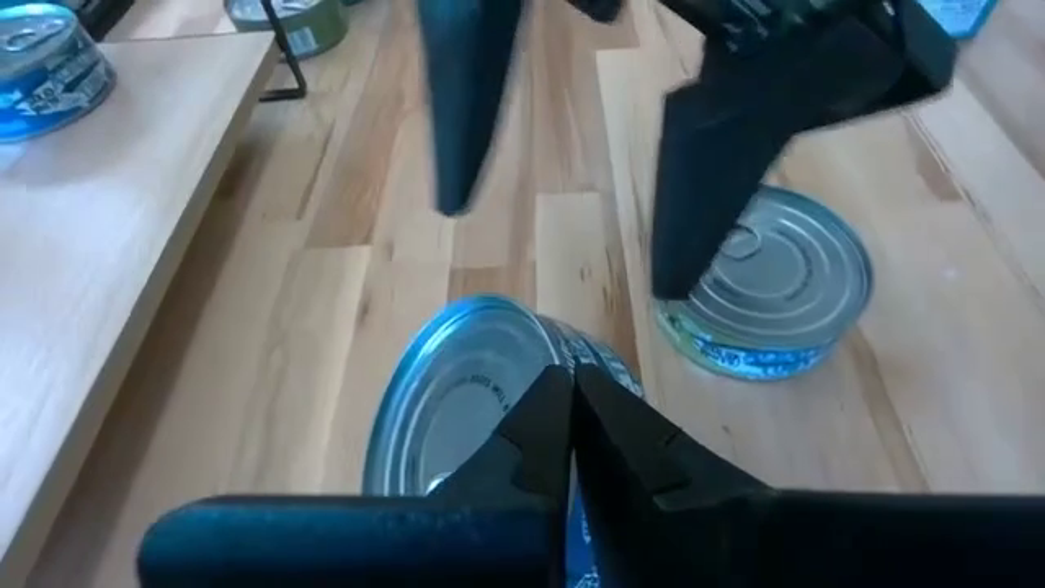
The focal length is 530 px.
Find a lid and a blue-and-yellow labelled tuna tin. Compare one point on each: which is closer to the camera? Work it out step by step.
Lid: at (49, 30), depth: about 28.6 cm
Blue-and-yellow labelled tuna tin: at (774, 304), depth: about 20.7 cm
Compare the depths: 20.7 < 28.6
Closer to the camera: blue-and-yellow labelled tuna tin
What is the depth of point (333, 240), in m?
0.286
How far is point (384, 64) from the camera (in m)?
0.386
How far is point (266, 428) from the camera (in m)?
0.225
